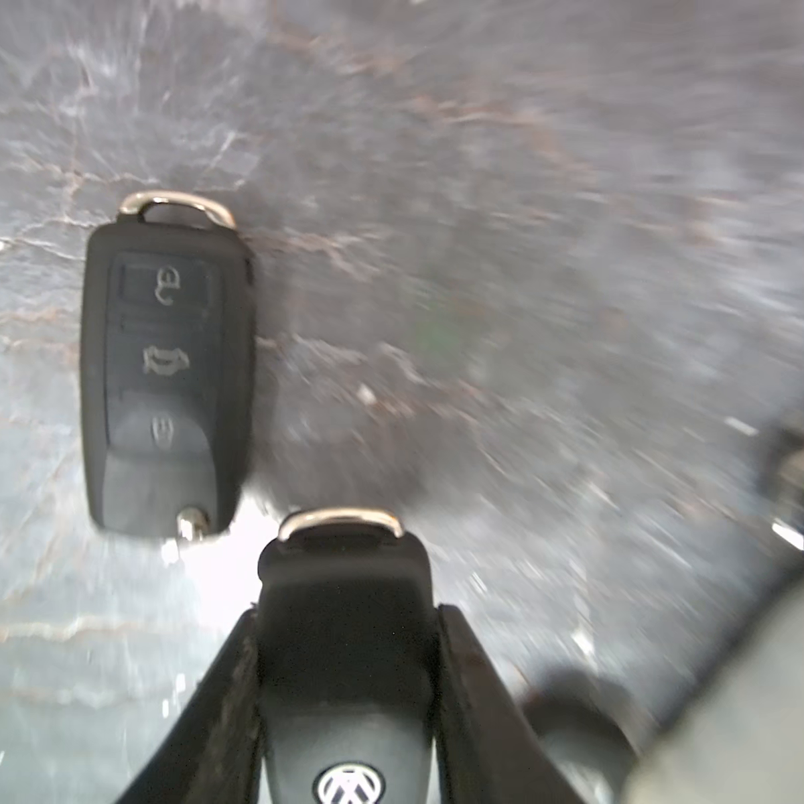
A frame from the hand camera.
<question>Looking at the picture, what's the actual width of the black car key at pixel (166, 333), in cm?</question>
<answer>3.4 centimetres</answer>
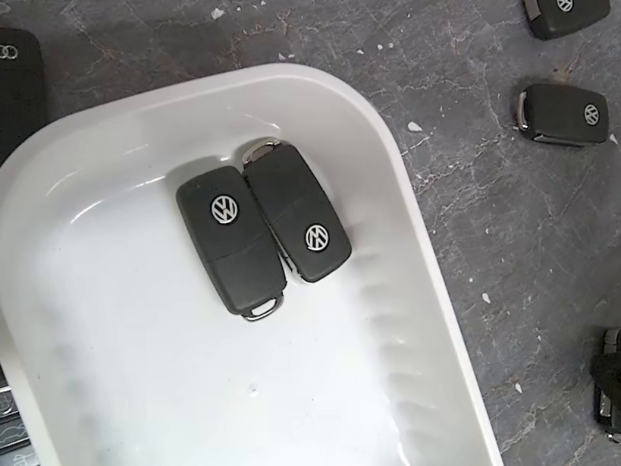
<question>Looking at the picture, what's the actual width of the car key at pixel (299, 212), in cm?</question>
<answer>3.2 centimetres</answer>
